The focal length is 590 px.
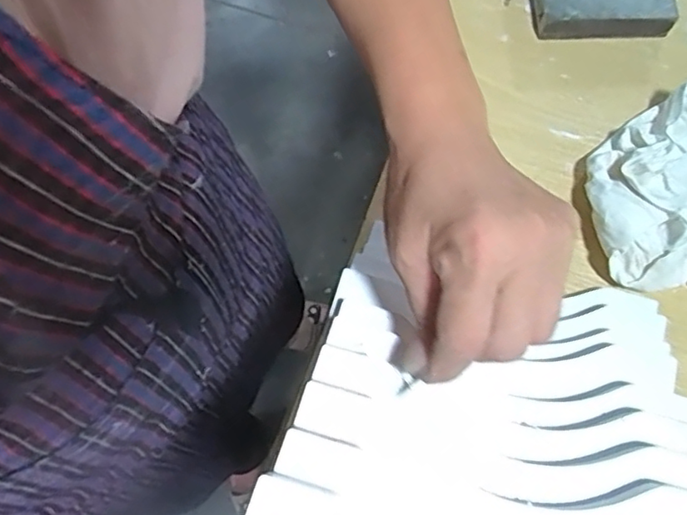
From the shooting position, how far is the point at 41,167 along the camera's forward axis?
0.18 meters

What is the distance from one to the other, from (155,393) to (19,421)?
0.08 meters

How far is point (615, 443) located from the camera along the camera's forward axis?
0.885ft

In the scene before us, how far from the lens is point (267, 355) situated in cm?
80.5

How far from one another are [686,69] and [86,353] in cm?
44.3

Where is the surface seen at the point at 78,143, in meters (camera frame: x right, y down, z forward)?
(-0.078, -0.034, 0.184)

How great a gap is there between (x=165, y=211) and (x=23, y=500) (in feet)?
0.58

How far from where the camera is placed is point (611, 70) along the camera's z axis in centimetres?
43.4

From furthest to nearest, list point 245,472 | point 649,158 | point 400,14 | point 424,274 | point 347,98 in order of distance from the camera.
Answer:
point 347,98 → point 245,472 → point 649,158 → point 400,14 → point 424,274

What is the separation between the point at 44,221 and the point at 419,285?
0.468ft

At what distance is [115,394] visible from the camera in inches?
12.32

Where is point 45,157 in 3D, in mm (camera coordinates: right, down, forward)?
(-85, -29, 178)

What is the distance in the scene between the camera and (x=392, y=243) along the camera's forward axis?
0.26m

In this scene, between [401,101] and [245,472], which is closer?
[401,101]

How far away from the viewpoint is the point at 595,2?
41.9cm

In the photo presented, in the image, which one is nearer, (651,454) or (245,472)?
(651,454)

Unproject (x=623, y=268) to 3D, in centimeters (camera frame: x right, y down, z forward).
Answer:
(18.2, 0.7, 36.8)

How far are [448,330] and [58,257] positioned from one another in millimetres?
143

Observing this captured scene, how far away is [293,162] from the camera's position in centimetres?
146.2

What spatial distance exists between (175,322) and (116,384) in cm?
4.4

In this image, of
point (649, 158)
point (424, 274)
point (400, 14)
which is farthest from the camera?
point (649, 158)

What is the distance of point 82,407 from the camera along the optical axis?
30.0cm
